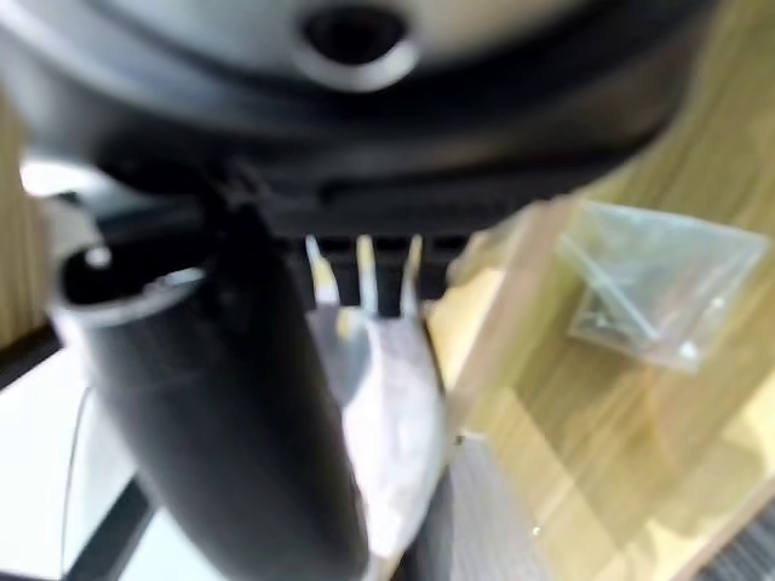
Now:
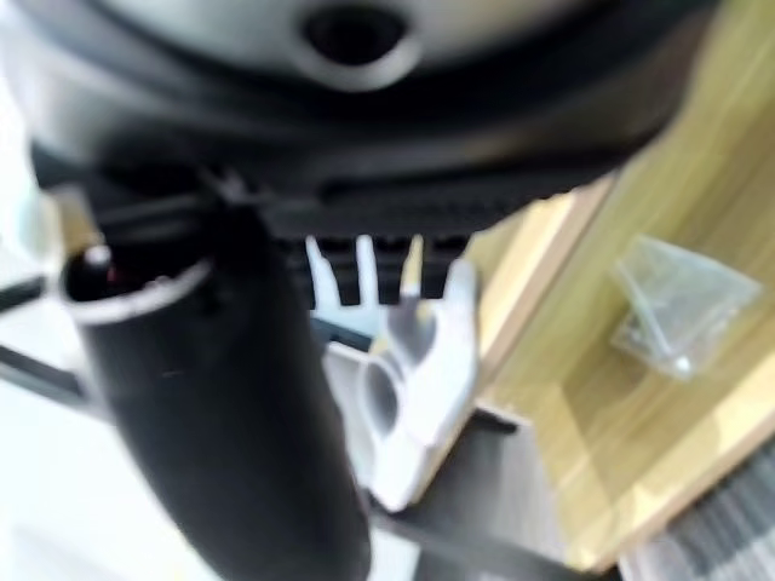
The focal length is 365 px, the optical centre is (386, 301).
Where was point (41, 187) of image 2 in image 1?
moved
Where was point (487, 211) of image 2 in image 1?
on the gripper
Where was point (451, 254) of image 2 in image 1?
on the gripper
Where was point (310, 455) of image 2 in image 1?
on the gripper
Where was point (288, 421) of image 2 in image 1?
on the gripper
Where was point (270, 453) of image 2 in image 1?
on the gripper
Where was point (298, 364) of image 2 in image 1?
on the gripper
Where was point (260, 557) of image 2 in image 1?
on the gripper
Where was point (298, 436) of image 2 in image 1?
on the gripper
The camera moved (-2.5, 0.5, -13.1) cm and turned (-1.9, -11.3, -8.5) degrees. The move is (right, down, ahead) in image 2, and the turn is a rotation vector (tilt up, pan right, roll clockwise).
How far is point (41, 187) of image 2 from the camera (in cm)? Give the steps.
In image 1: it moved, so can't triangulate
Estimated depth ≈ 4.7 cm
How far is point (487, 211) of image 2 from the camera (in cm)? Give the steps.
In image 1: it moves with the camera, so can't triangulate
Estimated depth ≈ 6.7 cm
